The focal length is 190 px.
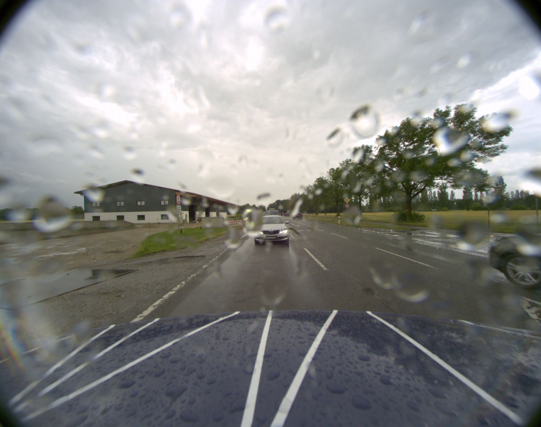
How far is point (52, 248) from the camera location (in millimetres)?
13943

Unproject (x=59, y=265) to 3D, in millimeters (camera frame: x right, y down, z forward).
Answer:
(-9773, 2280, 8764)

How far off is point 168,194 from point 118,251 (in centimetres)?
3815

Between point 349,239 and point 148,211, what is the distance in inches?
1943

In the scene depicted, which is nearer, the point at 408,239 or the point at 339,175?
the point at 408,239

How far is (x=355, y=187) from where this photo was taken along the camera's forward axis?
35177 mm

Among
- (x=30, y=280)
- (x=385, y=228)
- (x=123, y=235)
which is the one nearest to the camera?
(x=30, y=280)

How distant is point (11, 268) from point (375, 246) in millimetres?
16526

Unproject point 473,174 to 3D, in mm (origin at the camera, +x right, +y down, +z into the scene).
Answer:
(18032, -3695, 16950)

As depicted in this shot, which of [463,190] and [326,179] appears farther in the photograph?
[326,179]

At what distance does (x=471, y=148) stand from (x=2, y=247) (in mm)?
43237

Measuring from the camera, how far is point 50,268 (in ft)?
27.0

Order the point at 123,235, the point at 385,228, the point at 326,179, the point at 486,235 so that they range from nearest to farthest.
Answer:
the point at 486,235, the point at 385,228, the point at 123,235, the point at 326,179

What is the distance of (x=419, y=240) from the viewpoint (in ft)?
35.6

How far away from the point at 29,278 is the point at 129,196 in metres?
47.7

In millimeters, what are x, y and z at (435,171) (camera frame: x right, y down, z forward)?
(14626, -3901, 16916)

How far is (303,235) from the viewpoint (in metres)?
13.1

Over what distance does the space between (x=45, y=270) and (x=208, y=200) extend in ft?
212

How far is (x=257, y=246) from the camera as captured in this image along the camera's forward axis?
31.5 feet

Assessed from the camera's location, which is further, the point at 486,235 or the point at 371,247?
the point at 486,235

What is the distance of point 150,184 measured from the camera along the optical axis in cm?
4498

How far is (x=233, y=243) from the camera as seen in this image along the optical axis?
11.0 metres

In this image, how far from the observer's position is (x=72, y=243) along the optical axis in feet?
54.0
